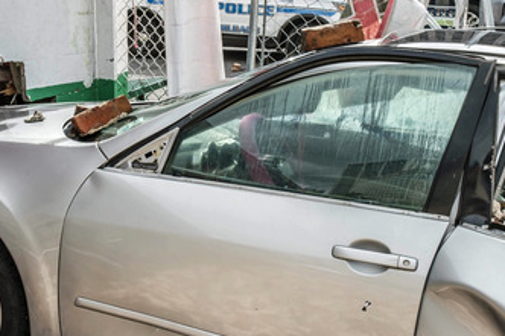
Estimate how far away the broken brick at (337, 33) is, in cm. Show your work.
Edge pixels: (302, 40), (363, 30)
Real size ≈ 25.6 cm
Size in pixels = √((363 - 302)² + (40 - 30)²) = 62 px
Focal length ≈ 870 px
Depth = focal length × real size / size in pixels = 870 × 25.6 / 62 = 359.2 cm
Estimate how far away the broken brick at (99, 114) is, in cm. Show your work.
Edge pixels: (66, 131), (131, 107)
Real size ≈ 28.1 cm
Size in pixels = √((131 - 66)² + (131 - 107)²) = 69 px
Depth = focal length × real size / size in pixels = 870 × 28.1 / 69 = 354.3 cm
